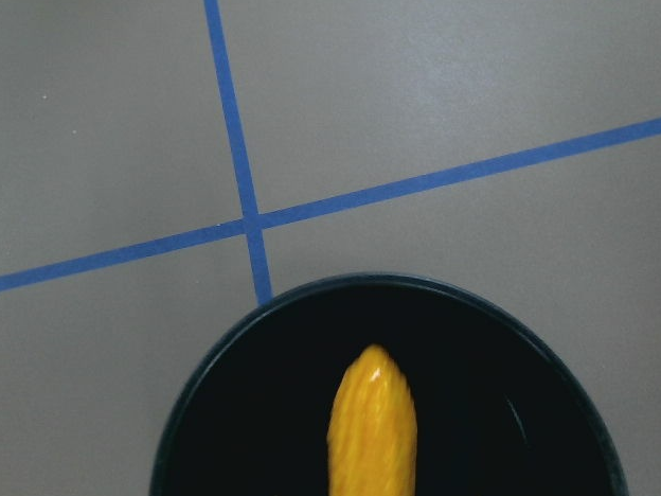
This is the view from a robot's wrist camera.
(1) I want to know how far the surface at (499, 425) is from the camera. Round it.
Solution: 24 cm.
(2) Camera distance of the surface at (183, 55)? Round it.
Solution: 34 cm.
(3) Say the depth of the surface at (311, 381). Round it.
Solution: 26 cm.
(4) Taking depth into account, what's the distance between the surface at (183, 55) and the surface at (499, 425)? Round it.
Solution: 31 cm.
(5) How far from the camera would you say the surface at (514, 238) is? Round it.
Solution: 28 cm.
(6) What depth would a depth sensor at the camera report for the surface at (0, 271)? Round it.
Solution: 31 cm.
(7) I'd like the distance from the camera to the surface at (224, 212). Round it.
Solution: 31 cm.
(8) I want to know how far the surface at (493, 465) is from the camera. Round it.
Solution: 24 cm.
